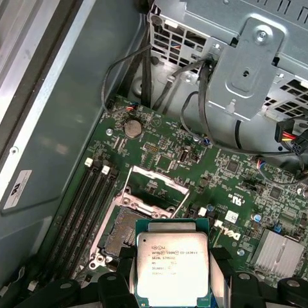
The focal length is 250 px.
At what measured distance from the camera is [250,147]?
12.05 inches

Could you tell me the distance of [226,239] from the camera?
0.289 meters

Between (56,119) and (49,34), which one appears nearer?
(49,34)

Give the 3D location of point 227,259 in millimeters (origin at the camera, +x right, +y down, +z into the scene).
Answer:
(38, 55, 130)

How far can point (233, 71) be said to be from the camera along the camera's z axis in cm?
21.5

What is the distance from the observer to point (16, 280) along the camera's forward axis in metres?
0.264

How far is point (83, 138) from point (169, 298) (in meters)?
0.189

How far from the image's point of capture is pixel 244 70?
21.5 cm

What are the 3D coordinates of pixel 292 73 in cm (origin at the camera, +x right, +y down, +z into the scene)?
(12.0, -7.0, 21.7)

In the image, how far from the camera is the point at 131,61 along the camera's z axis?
0.315m

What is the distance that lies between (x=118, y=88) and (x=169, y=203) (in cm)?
15.1

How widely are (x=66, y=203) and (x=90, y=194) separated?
0.029 m

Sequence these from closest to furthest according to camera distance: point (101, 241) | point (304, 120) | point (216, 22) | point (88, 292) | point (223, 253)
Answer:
point (88, 292)
point (223, 253)
point (216, 22)
point (304, 120)
point (101, 241)

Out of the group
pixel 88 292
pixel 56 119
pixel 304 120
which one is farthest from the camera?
pixel 304 120

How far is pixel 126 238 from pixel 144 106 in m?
0.156

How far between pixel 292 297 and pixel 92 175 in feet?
0.766

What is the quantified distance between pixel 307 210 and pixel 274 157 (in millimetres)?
71

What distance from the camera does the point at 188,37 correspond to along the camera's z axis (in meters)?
0.236

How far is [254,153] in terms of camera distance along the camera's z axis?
0.285 metres

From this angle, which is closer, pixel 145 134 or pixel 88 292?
pixel 88 292

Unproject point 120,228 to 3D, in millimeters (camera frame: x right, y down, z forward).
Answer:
(-37, 84, 287)

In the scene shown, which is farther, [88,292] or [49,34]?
[49,34]

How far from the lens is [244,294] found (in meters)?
0.094
